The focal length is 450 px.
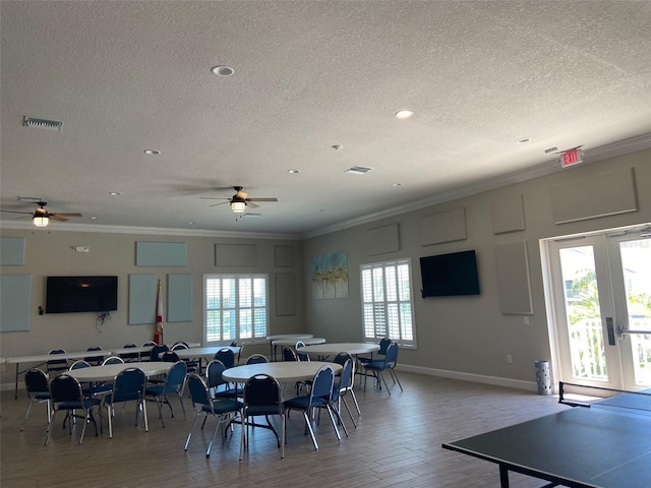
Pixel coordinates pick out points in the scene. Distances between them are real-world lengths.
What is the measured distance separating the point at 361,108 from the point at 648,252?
4442 millimetres

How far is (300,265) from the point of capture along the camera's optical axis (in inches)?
513

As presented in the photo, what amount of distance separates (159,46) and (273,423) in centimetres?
445

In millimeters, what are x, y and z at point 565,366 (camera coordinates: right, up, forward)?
(3657, -1871, 6852)

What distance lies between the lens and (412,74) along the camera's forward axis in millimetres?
3871

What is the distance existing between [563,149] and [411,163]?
2.04 metres

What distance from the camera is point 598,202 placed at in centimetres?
620

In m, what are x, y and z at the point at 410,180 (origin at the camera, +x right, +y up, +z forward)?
(1.42, 1.06, 7.50)

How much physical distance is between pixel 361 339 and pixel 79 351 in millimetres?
6300

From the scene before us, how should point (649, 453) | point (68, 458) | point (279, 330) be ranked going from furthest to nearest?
1. point (279, 330)
2. point (68, 458)
3. point (649, 453)

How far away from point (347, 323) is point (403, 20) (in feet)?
28.6

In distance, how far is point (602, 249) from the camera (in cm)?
645

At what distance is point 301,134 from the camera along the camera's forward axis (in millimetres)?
5184

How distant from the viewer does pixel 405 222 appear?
31.2ft

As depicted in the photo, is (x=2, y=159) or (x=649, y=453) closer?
(x=649, y=453)

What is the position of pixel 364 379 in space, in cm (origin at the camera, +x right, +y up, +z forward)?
(74, -257, 848)

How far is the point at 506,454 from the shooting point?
2355 mm

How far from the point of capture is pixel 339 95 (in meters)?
4.22

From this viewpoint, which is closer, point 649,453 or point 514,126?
point 649,453

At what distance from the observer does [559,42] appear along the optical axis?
3.48 metres

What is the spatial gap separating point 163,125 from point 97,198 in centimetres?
384

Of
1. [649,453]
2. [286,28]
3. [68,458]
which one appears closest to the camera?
[649,453]

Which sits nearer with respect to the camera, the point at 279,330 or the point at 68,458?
the point at 68,458
